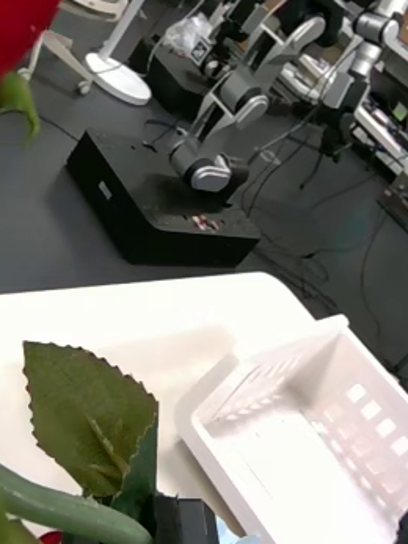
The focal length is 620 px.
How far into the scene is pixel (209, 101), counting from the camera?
8.0 feet
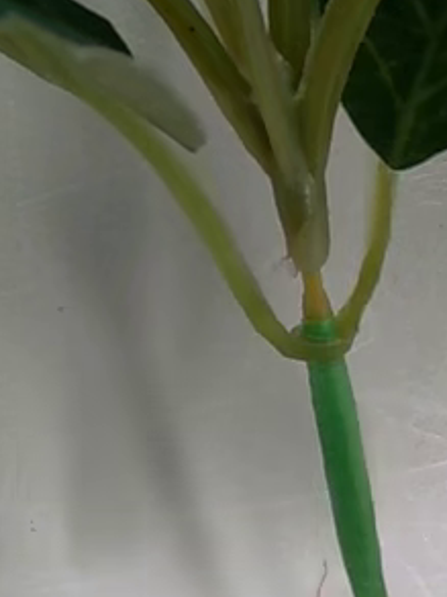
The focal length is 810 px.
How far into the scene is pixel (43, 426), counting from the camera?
0.4 feet
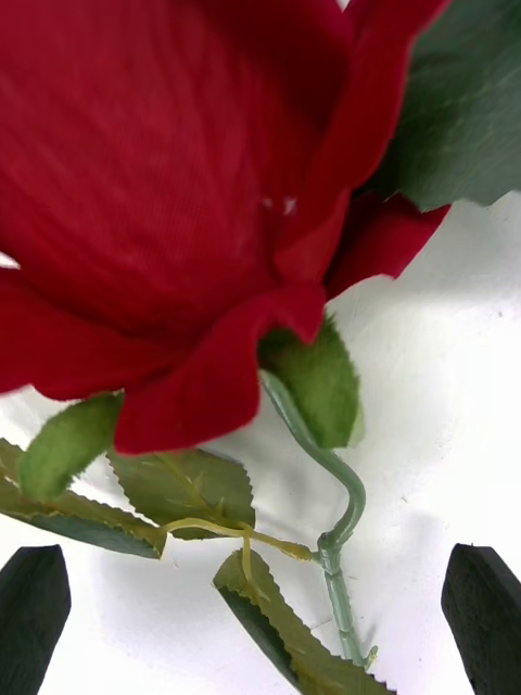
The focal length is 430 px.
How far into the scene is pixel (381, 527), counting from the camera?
0.4 feet
